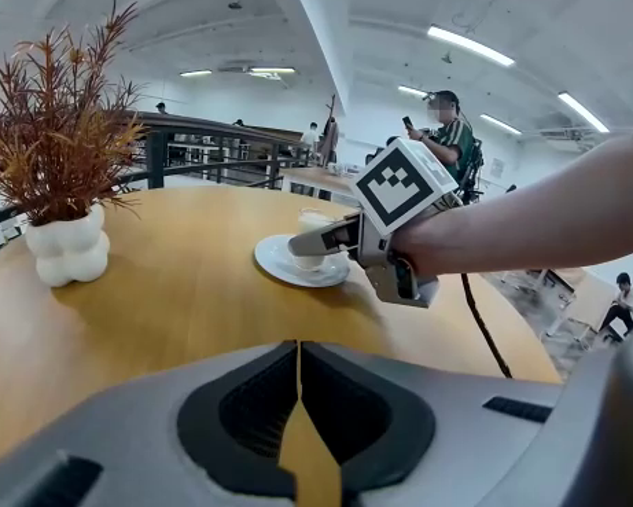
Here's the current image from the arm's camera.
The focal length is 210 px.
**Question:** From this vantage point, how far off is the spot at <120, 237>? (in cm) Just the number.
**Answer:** 25.4

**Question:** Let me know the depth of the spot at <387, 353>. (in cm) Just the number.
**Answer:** 19.8

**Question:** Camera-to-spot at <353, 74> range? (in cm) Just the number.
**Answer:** 412.9

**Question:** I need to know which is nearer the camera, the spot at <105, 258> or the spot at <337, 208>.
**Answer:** spot at <105, 258>

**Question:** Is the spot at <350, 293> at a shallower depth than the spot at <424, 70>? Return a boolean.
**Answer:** True

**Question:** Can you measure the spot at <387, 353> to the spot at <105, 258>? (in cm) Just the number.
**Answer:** 33.9

